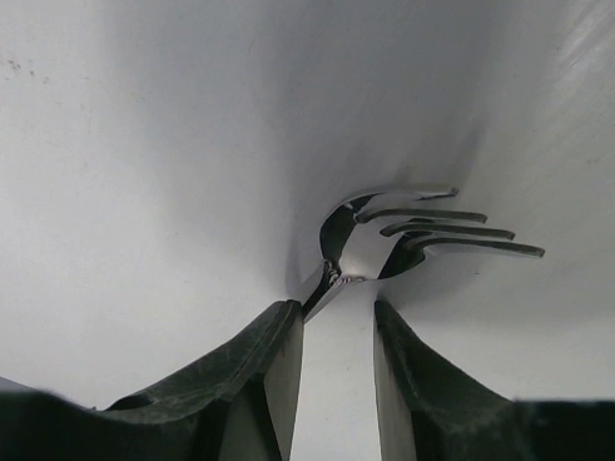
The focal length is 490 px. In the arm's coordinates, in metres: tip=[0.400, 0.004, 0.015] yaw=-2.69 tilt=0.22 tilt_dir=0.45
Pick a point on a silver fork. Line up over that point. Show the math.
Silver fork: pixel (377, 236)
Where the gripper would land: (337, 301)
Error right in the picture ≈ 0.012 m
Error up in the picture ≈ 0.038 m
Picture right, in the arm's axes = (cos(yaw), sin(yaw)) = (cos(-2.69), sin(-2.69)) = (-0.900, -0.436)
Picture up, in the arm's axes = (-sin(yaw), cos(yaw)) = (0.436, -0.900)
Move = error right × picture right + error up × picture up = 0.012 × (-0.900, -0.436) + 0.038 × (0.436, -0.900) = (0.006, -0.039) m
Goal = tip + move = (0.400, 0.004) + (0.006, -0.039) = (0.406, -0.035) m
Distance to move = √(0.006² + (-0.039)²) = 0.039 m
Lined up before the move (within 0.02 m)? 0.039 ≥ 0.02, so no
